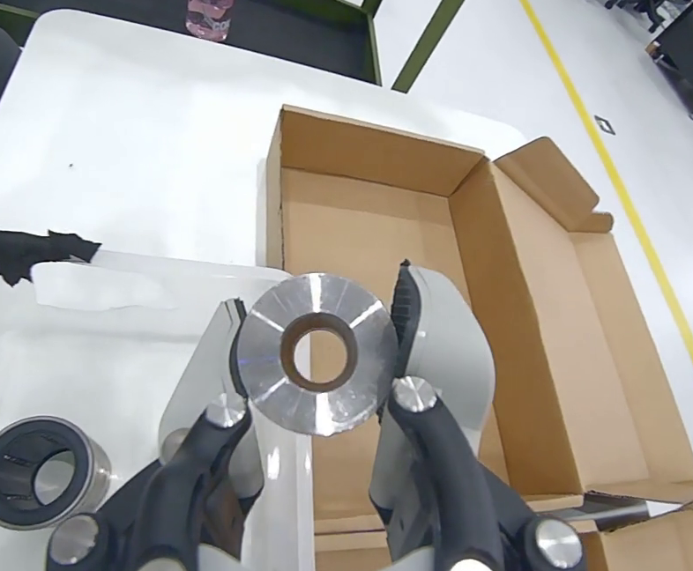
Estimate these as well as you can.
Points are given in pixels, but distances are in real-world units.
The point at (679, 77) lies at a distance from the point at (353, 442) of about 398.4 centimetres.
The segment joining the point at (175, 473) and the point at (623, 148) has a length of 264.8 centimetres.
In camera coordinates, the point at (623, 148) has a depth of 216.4 centimetres.
